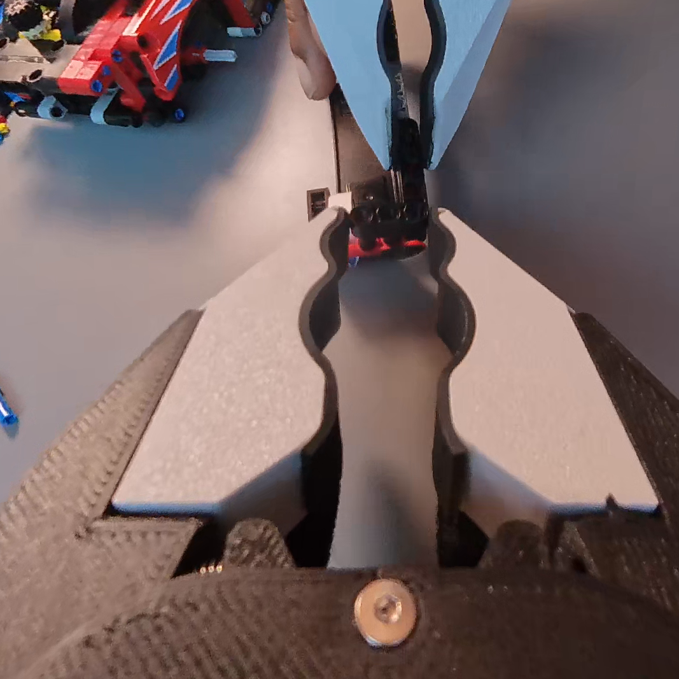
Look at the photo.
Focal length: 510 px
> Looking at this photo, what's the depth of the surface at <319, 488>? Answer in a sentence.
In this image, the depth of the surface at <319, 488> is roughly 7.9 cm.
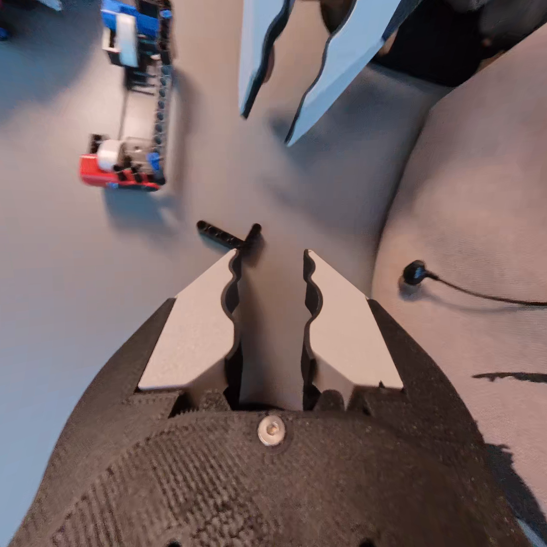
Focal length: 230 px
> Looking at this photo, what's the depth of the small black L-shaped lego beam at <229, 236>? Answer in a sentence.
In this image, the depth of the small black L-shaped lego beam at <229, 236> is roughly 15.5 cm.
